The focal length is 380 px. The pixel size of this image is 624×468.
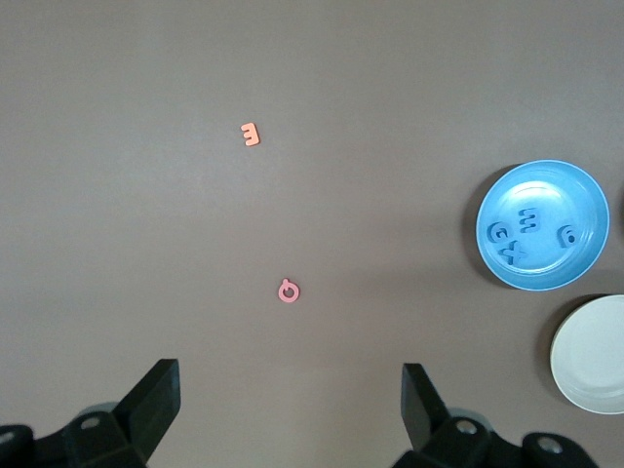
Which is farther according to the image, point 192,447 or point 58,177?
point 192,447

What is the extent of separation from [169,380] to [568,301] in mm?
661

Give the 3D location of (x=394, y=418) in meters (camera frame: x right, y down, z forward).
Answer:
(0.135, 0.308, 0.640)

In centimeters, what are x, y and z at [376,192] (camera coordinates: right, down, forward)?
(9.6, -7.1, 58.9)

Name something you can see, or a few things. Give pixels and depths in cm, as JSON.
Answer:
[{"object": "blue plate", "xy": [576, 194], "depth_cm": 57.4}]

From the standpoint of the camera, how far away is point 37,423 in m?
0.655

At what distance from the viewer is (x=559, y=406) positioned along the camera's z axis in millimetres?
632

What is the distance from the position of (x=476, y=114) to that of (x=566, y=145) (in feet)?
0.488

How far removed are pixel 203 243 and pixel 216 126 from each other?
184 mm

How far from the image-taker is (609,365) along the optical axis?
2.014 feet

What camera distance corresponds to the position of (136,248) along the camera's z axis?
0.609m

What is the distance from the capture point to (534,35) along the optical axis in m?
0.553

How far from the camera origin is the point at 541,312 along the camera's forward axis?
611 millimetres

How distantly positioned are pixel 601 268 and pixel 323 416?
20.25 inches

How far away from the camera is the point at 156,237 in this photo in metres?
0.606

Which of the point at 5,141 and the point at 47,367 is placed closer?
the point at 5,141

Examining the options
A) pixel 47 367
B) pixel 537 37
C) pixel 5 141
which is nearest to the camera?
pixel 537 37

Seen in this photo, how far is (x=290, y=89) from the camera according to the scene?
1.871ft
